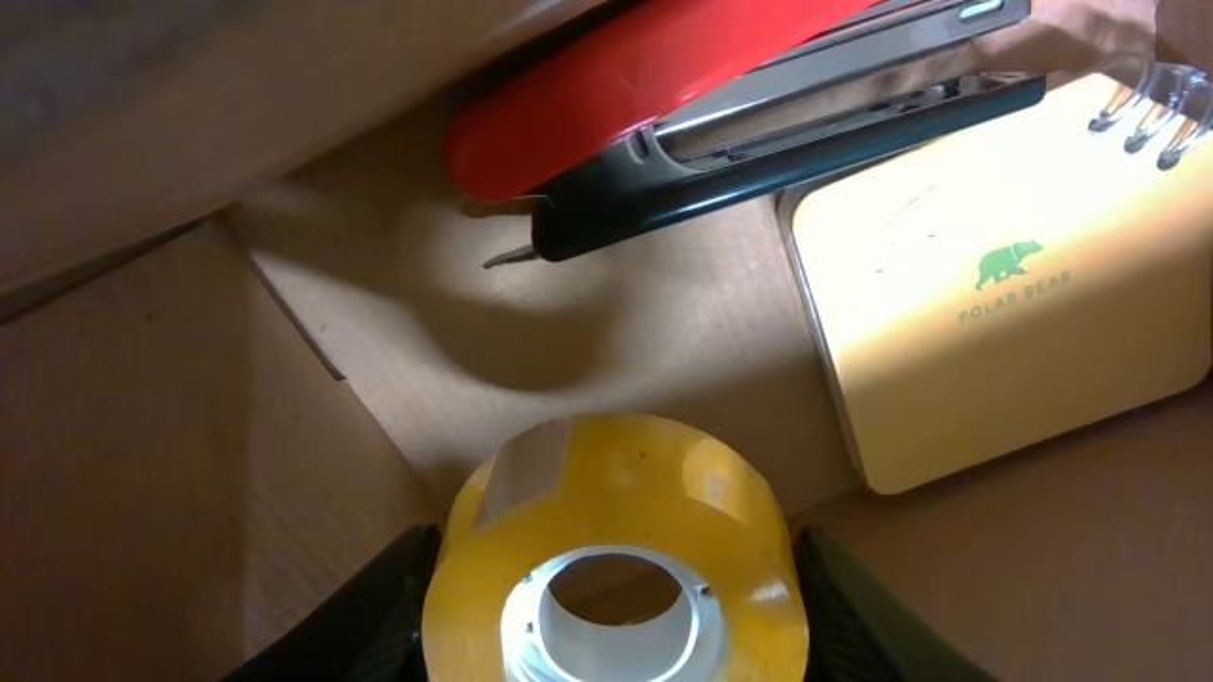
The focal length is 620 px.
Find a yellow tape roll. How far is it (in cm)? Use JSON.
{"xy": [630, 485], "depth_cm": 7.3}
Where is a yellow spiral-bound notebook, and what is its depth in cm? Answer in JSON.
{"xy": [999, 256], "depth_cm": 12.2}
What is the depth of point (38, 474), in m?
0.072
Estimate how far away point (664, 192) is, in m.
0.105
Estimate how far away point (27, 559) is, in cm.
6.7
